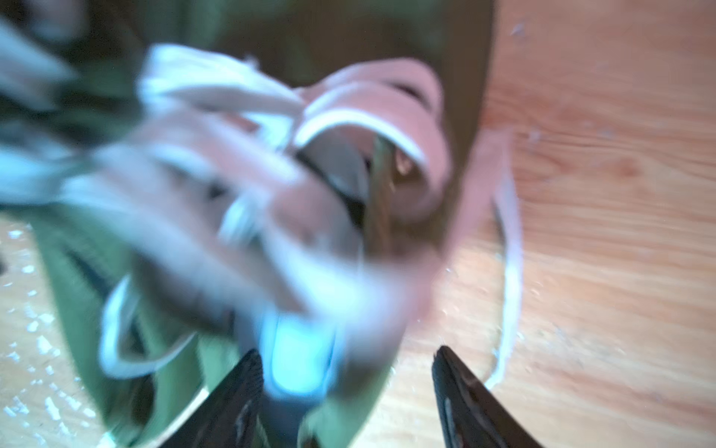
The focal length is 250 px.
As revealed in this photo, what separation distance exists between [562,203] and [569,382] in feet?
0.34

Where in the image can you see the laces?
(217, 201)

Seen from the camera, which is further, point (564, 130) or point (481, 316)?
point (481, 316)

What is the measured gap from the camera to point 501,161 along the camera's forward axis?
12.1 centimetres

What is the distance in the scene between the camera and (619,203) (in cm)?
12.2

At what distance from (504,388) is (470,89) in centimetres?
16.3

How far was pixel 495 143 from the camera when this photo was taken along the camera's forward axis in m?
0.12

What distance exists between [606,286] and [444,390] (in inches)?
4.47

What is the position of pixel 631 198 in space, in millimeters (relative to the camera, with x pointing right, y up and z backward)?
(136, 9, -121)

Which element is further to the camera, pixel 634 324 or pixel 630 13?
pixel 634 324

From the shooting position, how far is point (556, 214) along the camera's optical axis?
0.412 ft

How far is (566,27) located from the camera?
106mm

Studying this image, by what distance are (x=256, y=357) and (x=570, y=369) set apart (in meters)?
0.18

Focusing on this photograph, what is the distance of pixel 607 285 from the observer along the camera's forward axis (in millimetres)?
133

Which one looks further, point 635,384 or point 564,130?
point 635,384

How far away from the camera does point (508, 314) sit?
5.57 inches

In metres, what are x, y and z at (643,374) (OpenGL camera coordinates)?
(0.168, -0.084, -0.144)

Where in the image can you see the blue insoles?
[294,357]

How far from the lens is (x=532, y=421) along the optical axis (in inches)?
6.27
